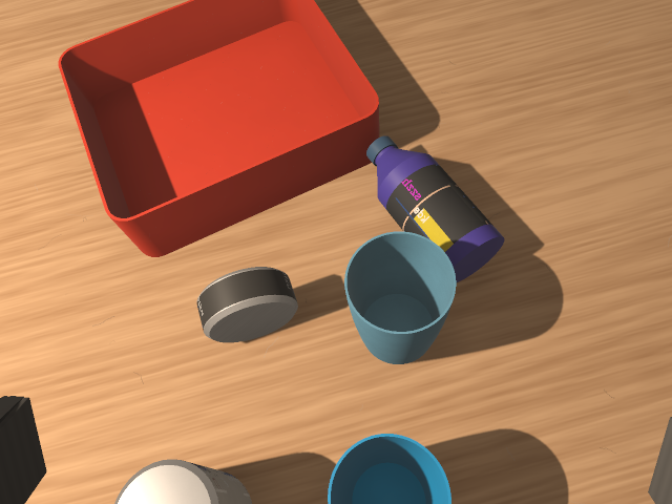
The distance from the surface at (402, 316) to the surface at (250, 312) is 14.4 cm.
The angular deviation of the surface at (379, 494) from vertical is 90°.
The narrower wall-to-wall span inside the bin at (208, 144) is 23.8 cm.
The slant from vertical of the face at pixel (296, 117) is 90°.
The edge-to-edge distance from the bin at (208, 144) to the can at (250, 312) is 8.9 cm.
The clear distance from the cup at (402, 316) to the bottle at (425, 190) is 1.8 cm.
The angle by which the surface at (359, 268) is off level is 88°.
